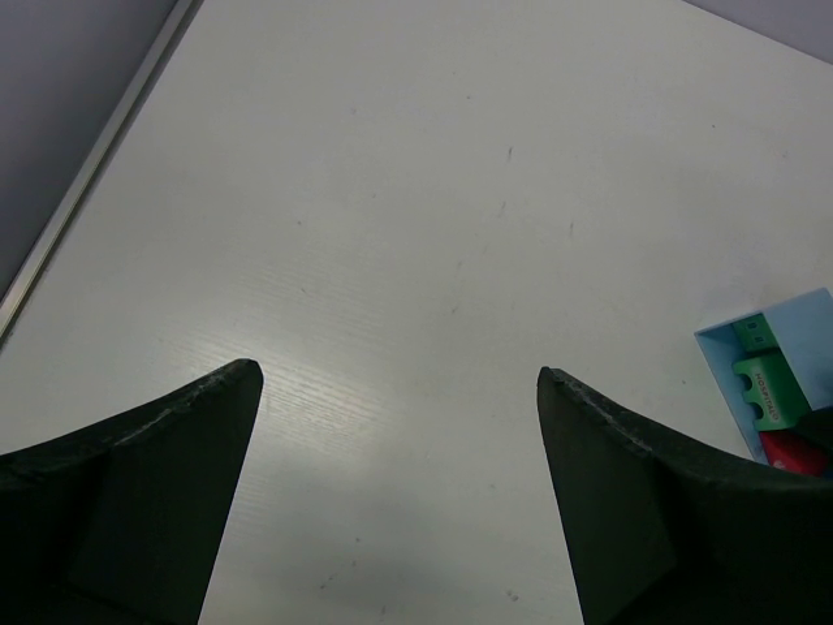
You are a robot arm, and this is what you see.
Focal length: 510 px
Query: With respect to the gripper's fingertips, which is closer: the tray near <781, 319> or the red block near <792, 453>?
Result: The tray
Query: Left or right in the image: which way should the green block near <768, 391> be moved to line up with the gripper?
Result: Left
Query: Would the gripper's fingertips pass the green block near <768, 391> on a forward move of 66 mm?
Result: No
